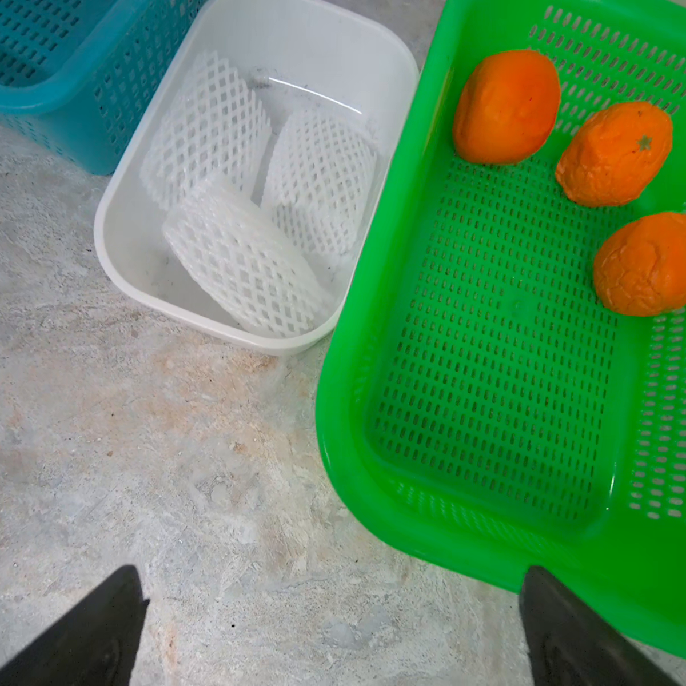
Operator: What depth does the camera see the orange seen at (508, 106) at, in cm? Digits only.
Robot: 28.0
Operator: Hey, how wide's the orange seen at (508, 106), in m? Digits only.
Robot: 0.072
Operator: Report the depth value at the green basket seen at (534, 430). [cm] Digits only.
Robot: 29.3
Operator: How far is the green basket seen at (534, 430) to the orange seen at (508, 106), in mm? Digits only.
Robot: 224
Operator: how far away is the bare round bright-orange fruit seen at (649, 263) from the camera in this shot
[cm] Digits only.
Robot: 26.8
